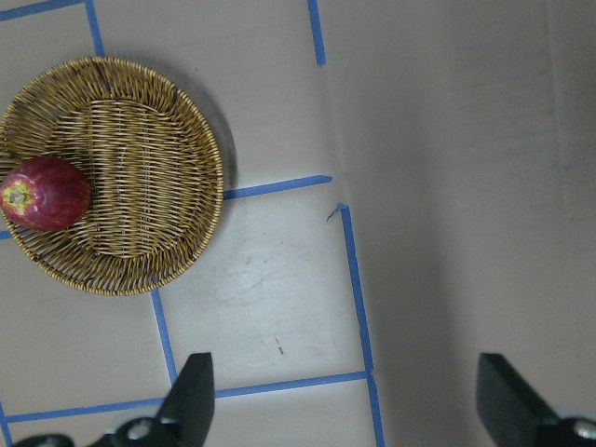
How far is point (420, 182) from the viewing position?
473mm

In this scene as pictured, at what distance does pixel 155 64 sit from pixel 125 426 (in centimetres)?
44.4

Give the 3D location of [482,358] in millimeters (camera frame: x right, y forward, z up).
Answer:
(55, 134, -42)

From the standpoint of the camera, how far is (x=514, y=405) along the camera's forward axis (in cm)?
11.3

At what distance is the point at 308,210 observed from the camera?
483mm

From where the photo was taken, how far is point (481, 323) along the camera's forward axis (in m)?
0.49

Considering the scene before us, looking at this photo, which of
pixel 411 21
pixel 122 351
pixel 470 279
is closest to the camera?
pixel 411 21

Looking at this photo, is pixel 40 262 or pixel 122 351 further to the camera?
pixel 122 351

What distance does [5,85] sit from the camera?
18.86 inches

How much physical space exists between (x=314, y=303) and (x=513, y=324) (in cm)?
22.7

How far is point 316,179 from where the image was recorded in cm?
47.8

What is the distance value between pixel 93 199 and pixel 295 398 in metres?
0.33

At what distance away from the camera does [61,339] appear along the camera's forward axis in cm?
51.9

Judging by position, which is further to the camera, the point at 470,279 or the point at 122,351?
the point at 122,351

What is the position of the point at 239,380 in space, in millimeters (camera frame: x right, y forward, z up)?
(-79, 516, -187)

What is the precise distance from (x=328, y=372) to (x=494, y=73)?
37.6cm

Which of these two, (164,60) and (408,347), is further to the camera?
(408,347)

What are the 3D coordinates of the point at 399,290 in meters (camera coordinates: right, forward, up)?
(0.105, 0.492, -0.076)

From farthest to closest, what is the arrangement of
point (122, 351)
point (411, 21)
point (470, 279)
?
1. point (122, 351)
2. point (470, 279)
3. point (411, 21)

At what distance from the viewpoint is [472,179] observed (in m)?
0.47

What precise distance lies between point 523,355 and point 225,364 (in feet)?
1.13

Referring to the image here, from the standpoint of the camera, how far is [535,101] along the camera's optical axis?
45.5 cm

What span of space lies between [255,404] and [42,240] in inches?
11.99
